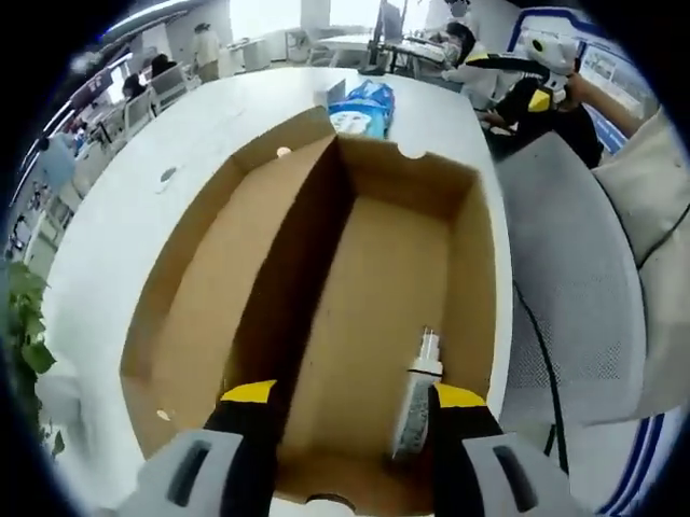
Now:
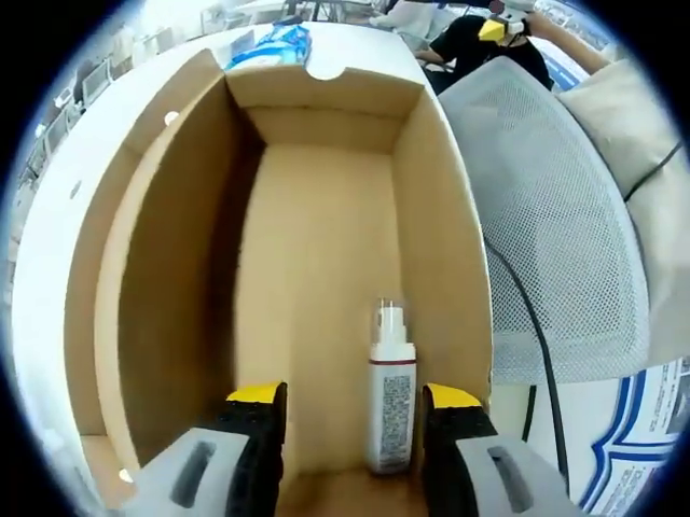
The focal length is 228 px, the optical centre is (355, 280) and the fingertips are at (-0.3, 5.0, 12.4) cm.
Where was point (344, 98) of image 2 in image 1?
[422, 173]
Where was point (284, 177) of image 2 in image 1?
[369, 223]
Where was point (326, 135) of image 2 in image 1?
[404, 197]
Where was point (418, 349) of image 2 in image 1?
[445, 367]
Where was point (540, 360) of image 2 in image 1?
[550, 398]
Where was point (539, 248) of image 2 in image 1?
[560, 304]
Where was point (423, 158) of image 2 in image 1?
[471, 230]
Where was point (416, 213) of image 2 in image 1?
[461, 269]
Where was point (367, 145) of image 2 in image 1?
[432, 210]
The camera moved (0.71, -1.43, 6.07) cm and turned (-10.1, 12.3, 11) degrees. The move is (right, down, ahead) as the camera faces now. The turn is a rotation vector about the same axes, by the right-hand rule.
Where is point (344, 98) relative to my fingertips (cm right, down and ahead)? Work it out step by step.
Match in image 1: (422, 173)
Lens distortion: too large to triangulate
Depth ≈ 13.5 cm
Right of the camera ≈ -0.9 cm
Down from the camera ≈ -14.1 cm
Offset = (right, down, depth) - fingertips = (-0.9, -14.1, 13.5) - (-0.3, 5.0, 12.4) = (-0.6, -19.1, 1.1) cm
Between the fingers? no
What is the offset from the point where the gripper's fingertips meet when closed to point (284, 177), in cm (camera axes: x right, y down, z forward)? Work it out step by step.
Match in image 1: (369, 223)
Lens distortion: too large to triangulate
Depth ≈ 17.4 cm
Right of the camera ≈ -6.1 cm
Down from the camera ≈ -8.8 cm
Offset = (right, down, depth) - fingertips = (-6.1, -8.8, 17.4) - (-0.3, 5.0, 12.4) = (-5.8, -13.8, 5.0) cm
Between the fingers? no
